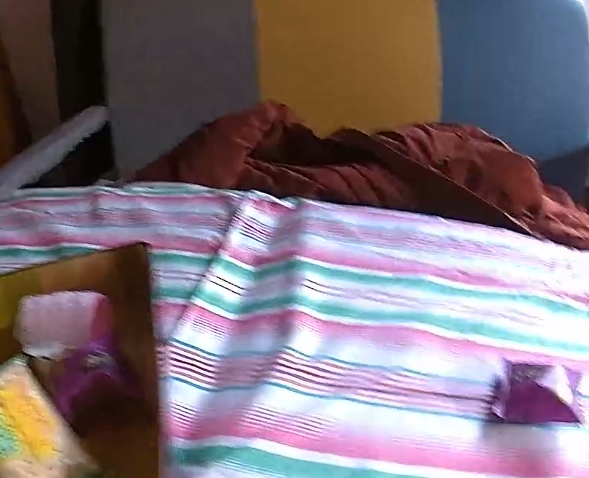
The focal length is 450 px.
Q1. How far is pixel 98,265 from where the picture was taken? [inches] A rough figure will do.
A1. 13

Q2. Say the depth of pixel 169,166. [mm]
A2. 626

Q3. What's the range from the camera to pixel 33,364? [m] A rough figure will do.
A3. 0.27

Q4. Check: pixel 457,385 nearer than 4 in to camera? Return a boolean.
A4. False

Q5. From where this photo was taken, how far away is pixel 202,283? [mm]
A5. 357

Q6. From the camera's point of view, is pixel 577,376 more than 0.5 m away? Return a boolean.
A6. False

